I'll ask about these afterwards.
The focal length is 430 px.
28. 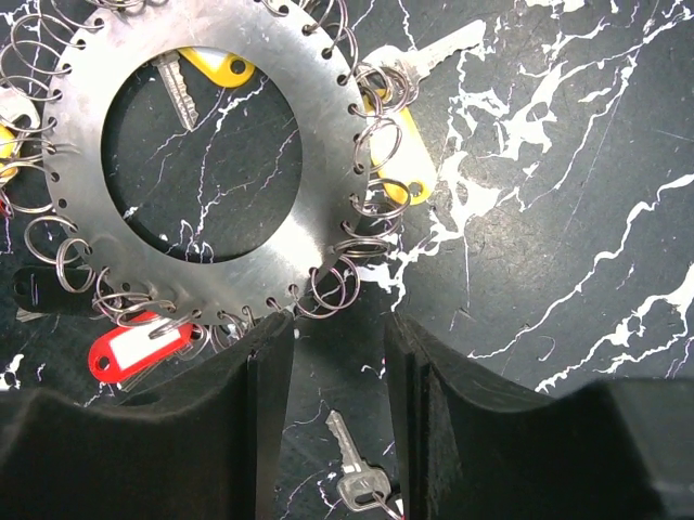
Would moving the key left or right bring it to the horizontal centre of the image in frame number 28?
right
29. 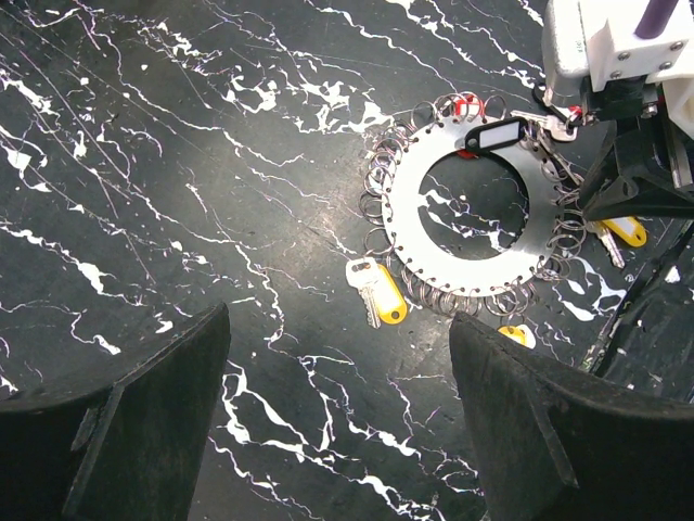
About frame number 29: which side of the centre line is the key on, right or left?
right
